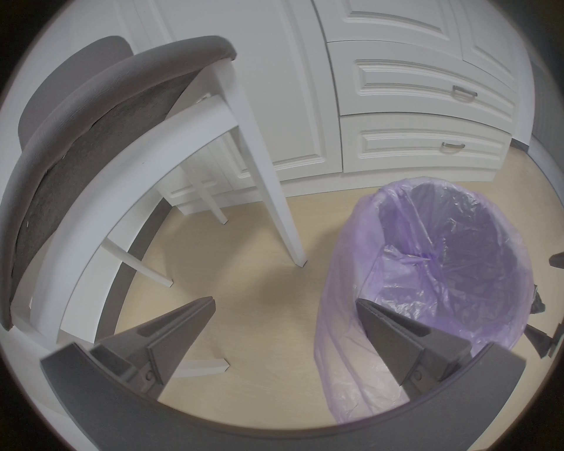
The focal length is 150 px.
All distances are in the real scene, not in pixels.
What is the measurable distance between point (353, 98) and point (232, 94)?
327mm

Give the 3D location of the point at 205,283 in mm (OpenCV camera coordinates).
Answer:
(-248, 184, 441)

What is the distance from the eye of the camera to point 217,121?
0.122 meters

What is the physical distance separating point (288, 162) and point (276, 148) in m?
0.062

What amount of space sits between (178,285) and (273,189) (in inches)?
20.29

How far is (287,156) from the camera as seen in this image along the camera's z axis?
0.438m

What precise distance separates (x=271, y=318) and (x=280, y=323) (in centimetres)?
2.6

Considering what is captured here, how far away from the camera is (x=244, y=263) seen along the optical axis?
0.450 meters

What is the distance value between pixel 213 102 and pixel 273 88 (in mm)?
278

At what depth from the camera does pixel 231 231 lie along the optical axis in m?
0.557

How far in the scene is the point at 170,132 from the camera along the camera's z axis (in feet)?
0.322

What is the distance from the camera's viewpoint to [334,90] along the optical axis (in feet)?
0.908

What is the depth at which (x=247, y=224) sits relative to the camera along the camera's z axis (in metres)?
0.554

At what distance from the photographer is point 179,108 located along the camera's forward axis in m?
0.171

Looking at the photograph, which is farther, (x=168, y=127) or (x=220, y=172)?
(x=220, y=172)

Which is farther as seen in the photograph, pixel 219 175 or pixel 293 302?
pixel 219 175

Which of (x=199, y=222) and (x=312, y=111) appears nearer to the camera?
(x=312, y=111)

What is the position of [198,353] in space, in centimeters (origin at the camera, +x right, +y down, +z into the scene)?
(-22.3, 34.1, 29.9)

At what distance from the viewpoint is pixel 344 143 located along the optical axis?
38.1cm

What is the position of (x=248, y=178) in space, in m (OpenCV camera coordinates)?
(-0.117, -0.167, 0.516)

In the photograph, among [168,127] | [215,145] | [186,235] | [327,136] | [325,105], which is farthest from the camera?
[186,235]

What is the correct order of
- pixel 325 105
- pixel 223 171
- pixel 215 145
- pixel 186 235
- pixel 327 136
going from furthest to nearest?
pixel 186 235, pixel 223 171, pixel 215 145, pixel 327 136, pixel 325 105

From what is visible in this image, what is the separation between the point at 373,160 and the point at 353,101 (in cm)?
18.8
